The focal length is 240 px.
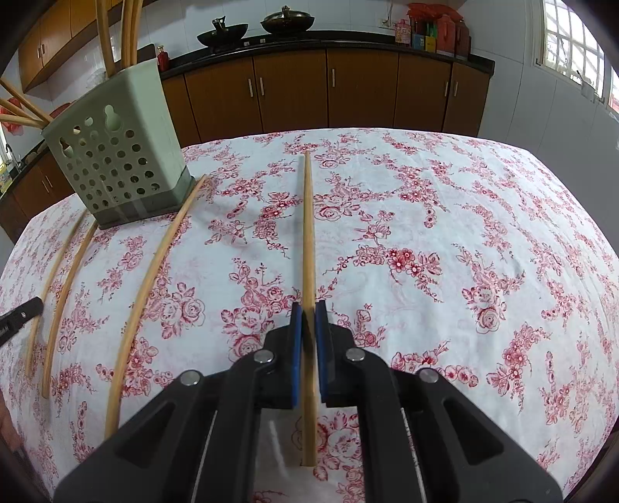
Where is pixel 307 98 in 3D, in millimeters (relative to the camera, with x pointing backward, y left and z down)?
(-1085, 6, -824)

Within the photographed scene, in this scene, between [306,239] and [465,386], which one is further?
[306,239]

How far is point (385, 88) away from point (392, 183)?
125.6 cm

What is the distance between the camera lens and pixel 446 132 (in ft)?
4.167

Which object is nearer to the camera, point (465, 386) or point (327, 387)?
point (327, 387)

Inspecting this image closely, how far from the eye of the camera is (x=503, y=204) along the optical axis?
190 millimetres

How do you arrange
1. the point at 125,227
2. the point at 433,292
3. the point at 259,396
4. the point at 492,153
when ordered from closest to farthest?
1. the point at 259,396
2. the point at 433,292
3. the point at 125,227
4. the point at 492,153

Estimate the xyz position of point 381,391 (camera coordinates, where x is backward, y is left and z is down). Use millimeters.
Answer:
(-60, -22, 42)

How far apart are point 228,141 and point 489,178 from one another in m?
0.348

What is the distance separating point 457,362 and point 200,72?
1.397 meters

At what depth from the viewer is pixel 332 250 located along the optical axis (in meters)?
0.158

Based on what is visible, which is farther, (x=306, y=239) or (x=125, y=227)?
(x=125, y=227)

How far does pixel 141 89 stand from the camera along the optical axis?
111mm

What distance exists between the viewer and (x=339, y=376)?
2.88 inches

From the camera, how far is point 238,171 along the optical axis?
232mm

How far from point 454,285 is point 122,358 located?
220mm

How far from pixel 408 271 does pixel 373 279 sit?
25 millimetres

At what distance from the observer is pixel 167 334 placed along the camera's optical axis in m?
0.121

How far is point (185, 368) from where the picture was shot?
10.8cm

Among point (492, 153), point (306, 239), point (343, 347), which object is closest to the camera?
point (343, 347)

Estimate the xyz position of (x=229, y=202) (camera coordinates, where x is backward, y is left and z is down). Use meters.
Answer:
(-0.199, 0.070, -0.044)

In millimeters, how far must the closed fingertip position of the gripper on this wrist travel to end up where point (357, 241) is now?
64

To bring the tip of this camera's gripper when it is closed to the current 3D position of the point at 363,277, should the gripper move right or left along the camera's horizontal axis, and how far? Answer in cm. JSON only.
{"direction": "right", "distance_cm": 3.2}

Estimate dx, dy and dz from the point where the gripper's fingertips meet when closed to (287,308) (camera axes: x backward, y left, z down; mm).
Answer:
(-3, 13, -5)

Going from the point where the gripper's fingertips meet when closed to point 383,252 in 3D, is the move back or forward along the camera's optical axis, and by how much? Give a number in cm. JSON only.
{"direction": "forward", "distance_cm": 2.6}

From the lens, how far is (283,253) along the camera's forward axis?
0.158 m

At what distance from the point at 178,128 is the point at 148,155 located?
1.272 meters
